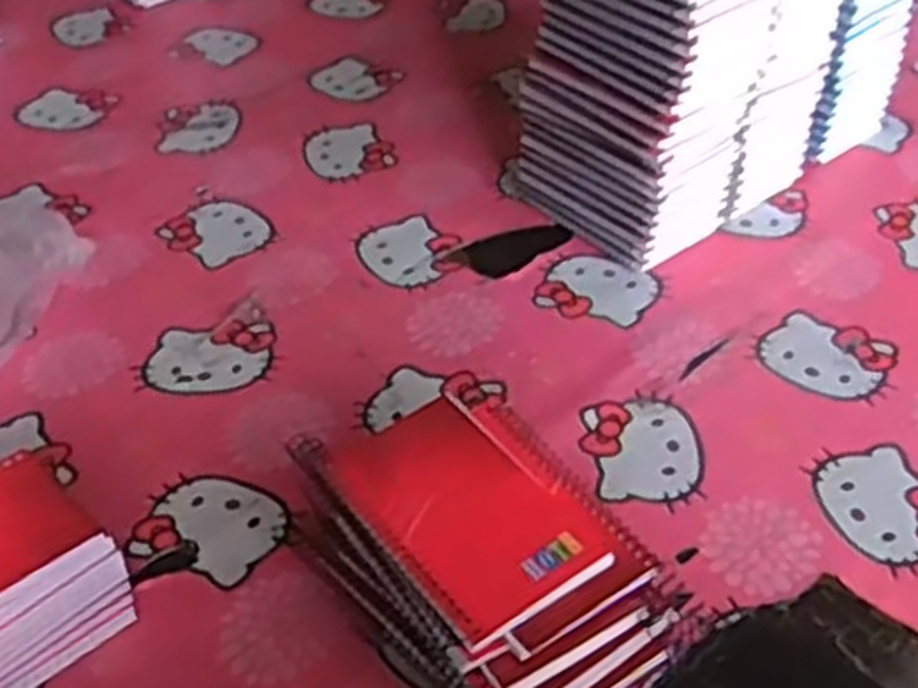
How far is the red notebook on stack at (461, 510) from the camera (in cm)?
54.5
